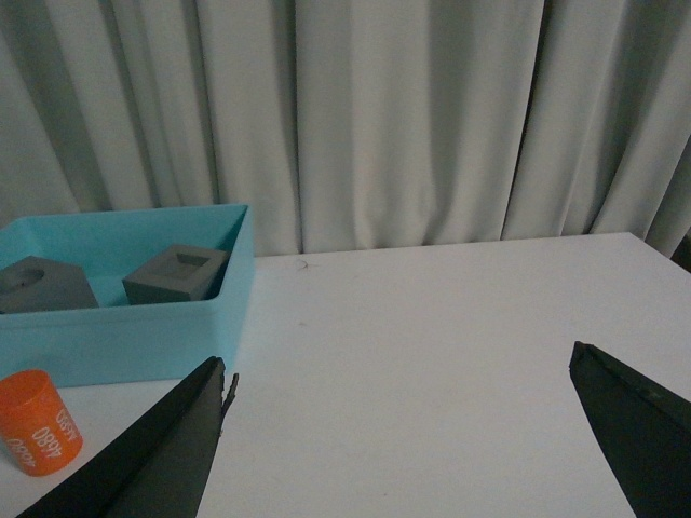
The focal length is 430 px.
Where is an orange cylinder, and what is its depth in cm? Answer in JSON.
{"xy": [39, 432], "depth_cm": 34.5}
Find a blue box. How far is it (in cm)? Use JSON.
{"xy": [63, 345], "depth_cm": 41.7}
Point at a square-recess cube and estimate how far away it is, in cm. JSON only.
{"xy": [186, 274], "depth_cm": 49.1}
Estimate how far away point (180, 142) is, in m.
0.563
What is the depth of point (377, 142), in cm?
59.1
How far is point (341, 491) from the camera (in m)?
0.347
